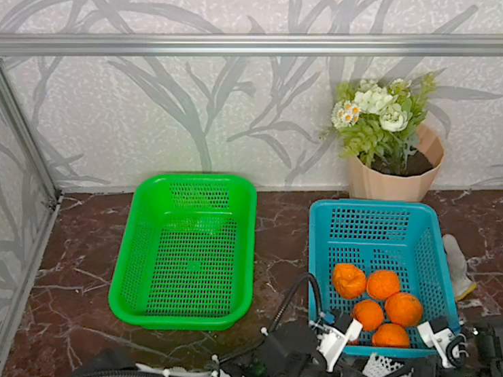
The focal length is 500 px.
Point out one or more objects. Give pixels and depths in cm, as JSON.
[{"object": "white yellow work glove", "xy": [463, 284], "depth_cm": 104.7}, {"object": "green plastic basket", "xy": [184, 255], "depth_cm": 109.3}, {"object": "potted white flower plant", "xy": [383, 138], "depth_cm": 93.6}]
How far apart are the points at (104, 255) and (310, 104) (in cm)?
56.8
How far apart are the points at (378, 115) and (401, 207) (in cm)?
21.0
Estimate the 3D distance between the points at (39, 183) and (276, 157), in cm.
57.0
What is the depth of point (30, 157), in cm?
113.8
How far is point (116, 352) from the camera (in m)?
0.51
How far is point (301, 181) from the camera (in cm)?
125.8
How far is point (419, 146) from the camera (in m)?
1.12
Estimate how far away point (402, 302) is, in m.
0.95
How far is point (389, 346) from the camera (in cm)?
90.7
